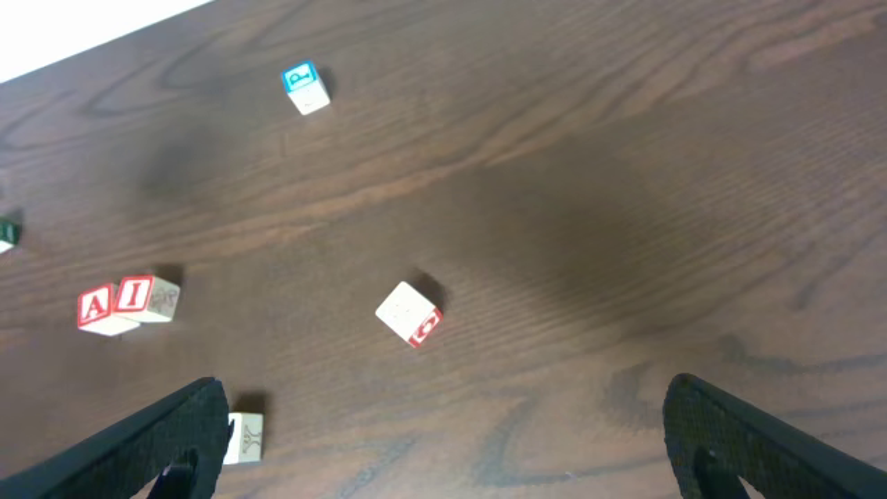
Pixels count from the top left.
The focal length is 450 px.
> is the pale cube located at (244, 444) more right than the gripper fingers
no
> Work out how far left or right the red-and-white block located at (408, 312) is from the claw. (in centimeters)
Approximately 2.2 cm to the left.
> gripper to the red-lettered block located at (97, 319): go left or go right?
Going by the photo, left.
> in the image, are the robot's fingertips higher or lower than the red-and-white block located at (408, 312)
In the image, the robot's fingertips appear lower than the red-and-white block located at (408, 312).
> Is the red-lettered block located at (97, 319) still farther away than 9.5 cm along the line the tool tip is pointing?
yes
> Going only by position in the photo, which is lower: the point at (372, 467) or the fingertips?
The point at (372, 467) is lower in the photo.
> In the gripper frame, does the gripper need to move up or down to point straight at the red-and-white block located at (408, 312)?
In the gripper's own frame, pointing straight at the red-and-white block located at (408, 312) requires the gripper to move down.
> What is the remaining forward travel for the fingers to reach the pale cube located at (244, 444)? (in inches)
5.6 in in the pointing direction.
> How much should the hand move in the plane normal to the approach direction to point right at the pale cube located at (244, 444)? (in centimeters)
In the tool frame, pointing the fingers straight at the pale cube located at (244, 444) calls for a shift of 13.0 cm to the left and 17.0 cm down.
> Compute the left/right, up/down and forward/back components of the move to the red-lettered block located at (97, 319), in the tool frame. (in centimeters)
The fingertips will meet the red-lettered block located at (97, 319) after a gripper-frame move of 26.6 cm to the left, 12.3 cm down and 21.7 cm forward.
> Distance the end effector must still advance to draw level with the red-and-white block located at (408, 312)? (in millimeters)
The red-and-white block located at (408, 312) is 183 mm ahead.
